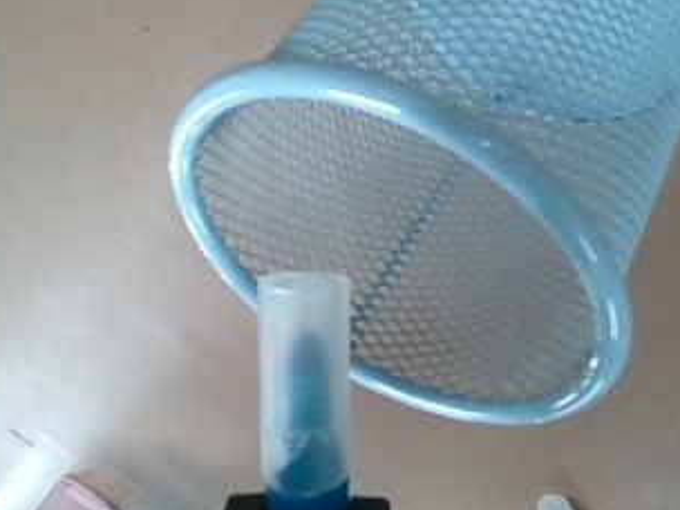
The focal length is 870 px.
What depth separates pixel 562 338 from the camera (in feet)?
0.558

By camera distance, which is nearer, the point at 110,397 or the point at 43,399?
the point at 110,397

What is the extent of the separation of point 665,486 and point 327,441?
0.867 feet

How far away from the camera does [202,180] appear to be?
0.167 meters

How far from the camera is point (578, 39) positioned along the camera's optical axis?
0.140 meters

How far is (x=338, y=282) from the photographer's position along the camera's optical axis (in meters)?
0.138

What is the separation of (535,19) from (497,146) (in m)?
0.033

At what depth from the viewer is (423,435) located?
0.439m

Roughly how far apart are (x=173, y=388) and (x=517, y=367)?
431 millimetres

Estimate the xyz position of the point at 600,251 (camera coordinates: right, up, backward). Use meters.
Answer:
(0.038, 0.001, -0.124)

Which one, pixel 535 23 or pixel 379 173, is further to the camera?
pixel 379 173

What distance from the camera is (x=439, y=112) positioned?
11.8 cm

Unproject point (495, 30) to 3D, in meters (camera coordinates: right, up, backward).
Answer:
(0.025, 0.035, -0.135)

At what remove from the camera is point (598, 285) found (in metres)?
0.127

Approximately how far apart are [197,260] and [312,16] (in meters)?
0.280

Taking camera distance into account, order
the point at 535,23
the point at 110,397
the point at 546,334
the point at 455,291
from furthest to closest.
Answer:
the point at 110,397
the point at 455,291
the point at 546,334
the point at 535,23

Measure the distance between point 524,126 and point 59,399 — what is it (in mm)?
706

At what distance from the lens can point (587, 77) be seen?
0.138 m

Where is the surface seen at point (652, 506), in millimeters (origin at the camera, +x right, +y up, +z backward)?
(138, -111, -378)

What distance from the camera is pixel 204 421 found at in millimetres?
600

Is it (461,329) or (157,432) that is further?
(157,432)

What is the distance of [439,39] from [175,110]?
0.695ft

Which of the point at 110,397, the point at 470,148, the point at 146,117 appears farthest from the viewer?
the point at 110,397
